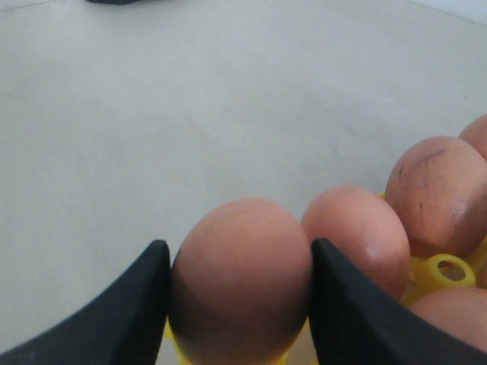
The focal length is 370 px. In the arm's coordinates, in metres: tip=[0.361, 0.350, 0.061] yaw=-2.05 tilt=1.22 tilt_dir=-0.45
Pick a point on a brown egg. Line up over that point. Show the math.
Brown egg: pixel (240, 289)
Spot straight below the gripper: (240, 266)
Offset right in the picture ~ 0.001 m
Offset up in the picture ~ -0.020 m
Picture right, in the arm's axes = (cos(yaw), sin(yaw)) = (cos(-2.05), sin(-2.05)) = (-0.461, -0.887)
Picture up, in the arm's axes = (-sin(yaw), cos(yaw)) = (0.887, -0.461)
Move = offset right * picture right + offset up * picture up = 0.001 * (-0.461, -0.887) + (-0.020) * (0.887, -0.461) = (-0.018, 0.008) m
New position = tip + move = (0.361, 0.350) + (-0.018, 0.008) = (0.343, 0.358) m
Distance to move = sqrt((-0.018)**2 + 0.008**2) = 0.01970 m
Already lined up (within 0.02 m)? 0.01970 < 0.02, so yes
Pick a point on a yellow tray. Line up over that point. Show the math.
Yellow tray: pixel (449, 268)
Spot straight below the gripper: (240, 266)
Offset right in the picture ~ 0.078 m
Offset up in the picture ~ 0.012 m
Picture right, in the arm's axes = (cos(yaw), sin(yaw)) = (cos(-2.05), sin(-2.05)) = (-0.461, -0.887)
Picture up, in the arm's axes = (-sin(yaw), cos(yaw)) = (0.887, -0.461)
Move = offset right * picture right + offset up * picture up = 0.078 * (-0.461, -0.887) + 0.012 * (0.887, -0.461) = (-0.025, -0.075) m
New position = tip + move = (0.361, 0.350) + (-0.025, -0.075) = (0.336, 0.275) m
Distance to move = sqrt((-0.025)**2 + (-0.075)**2) = 0.079 m
Already lined up (within 0.02 m)? 0.079 >= 0.02, so no
